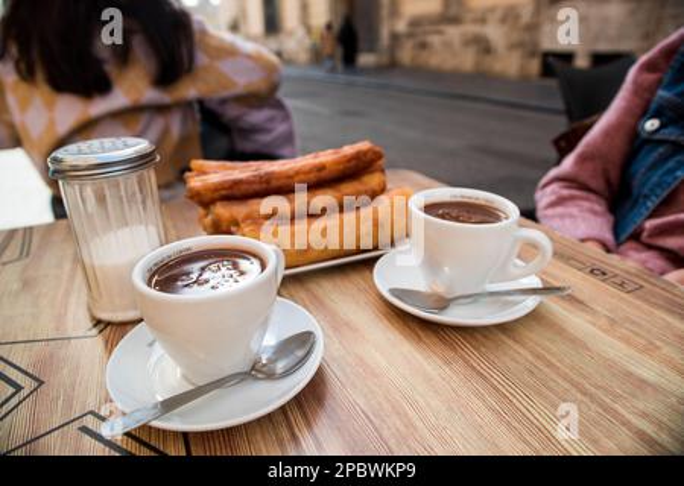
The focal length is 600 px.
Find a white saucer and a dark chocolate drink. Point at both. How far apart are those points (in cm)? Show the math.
White saucer: pixel (219, 406), depth ≈ 37.4 cm
Dark chocolate drink: pixel (205, 272), depth ≈ 39.8 cm
Gap in the image plane ≈ 8.4 cm
Depth gap = 39.8 - 37.4 = 2.4 cm
Total distance = √(gap in the image plane² + depth gap²) = √(8.4² + 2.4²) = 8.7 cm
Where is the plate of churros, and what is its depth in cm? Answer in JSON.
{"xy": [306, 204], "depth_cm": 55.8}
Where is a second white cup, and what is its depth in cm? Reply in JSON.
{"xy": [471, 243], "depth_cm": 45.3}
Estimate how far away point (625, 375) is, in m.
0.41
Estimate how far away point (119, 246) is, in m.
0.50
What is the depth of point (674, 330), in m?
0.45
